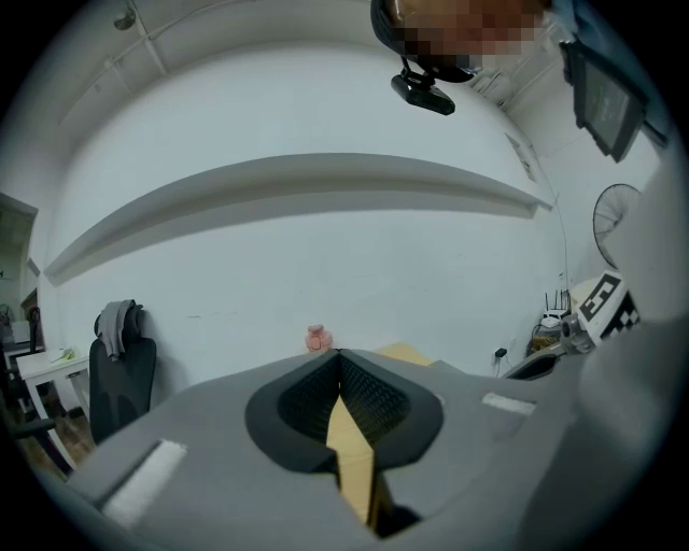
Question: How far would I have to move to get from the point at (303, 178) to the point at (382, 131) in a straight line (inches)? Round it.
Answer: That's roughly 16 inches.

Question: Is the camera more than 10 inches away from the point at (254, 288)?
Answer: yes

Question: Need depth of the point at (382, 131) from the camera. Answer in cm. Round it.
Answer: 54 centimeters or so.

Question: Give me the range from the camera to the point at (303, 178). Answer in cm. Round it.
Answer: Approximately 62 centimeters.

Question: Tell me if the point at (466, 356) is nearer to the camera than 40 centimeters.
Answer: no

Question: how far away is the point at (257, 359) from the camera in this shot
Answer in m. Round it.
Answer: It's about 0.54 meters away.

